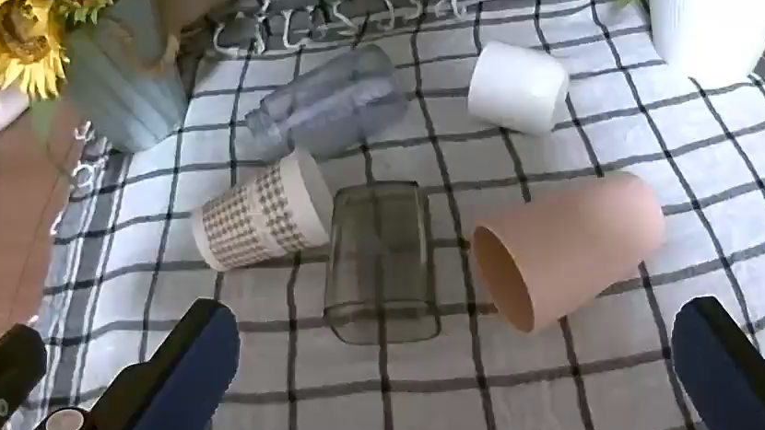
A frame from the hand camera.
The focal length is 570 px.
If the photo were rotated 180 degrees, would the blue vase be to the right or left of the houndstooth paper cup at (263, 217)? Right.
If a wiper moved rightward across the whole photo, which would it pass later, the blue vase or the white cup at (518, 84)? The white cup.
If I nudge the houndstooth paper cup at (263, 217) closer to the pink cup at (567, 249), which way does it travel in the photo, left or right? Right.
